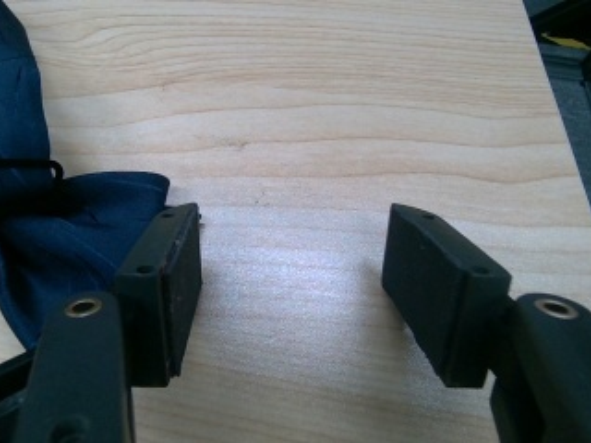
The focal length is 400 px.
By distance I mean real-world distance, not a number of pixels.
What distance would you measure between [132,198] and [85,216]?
0.013 metres

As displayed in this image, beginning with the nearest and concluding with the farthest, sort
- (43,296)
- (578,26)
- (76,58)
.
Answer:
(43,296)
(76,58)
(578,26)

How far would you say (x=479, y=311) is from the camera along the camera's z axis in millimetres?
71

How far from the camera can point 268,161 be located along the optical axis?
0.423ft

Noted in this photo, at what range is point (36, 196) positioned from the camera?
93 mm

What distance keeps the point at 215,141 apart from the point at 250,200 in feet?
0.086

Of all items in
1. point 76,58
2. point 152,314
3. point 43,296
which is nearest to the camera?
point 152,314

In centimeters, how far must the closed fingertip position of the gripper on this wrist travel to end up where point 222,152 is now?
4.2

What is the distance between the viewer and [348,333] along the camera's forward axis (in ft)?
0.341

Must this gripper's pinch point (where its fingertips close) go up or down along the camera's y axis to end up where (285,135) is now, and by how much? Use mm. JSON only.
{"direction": "up", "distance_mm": 37}

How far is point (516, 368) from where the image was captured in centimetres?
6.7

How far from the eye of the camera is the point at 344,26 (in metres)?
0.166

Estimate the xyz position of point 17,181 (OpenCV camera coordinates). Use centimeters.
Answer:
(-6.5, -0.9, 8.8)

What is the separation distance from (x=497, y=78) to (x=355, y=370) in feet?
0.403

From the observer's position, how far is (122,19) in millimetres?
160

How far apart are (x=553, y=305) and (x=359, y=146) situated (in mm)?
79

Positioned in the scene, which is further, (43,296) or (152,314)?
(43,296)

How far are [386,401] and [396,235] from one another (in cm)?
4.0

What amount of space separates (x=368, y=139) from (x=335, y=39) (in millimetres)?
52

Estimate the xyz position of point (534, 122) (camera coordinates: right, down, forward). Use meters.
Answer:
(0.082, -0.034, 0.146)

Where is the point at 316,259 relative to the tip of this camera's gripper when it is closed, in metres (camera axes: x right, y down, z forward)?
(0.007, 0.002, 0.001)

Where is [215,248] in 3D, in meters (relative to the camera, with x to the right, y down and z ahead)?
(-0.023, 0.008, 0.112)

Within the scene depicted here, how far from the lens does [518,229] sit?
0.124 m

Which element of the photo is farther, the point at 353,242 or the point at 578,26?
the point at 578,26

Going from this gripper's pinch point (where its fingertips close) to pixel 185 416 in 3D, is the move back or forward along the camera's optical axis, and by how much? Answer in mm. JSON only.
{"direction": "back", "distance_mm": 22}

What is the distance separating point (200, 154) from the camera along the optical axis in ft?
0.420

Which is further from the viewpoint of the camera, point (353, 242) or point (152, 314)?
point (353, 242)
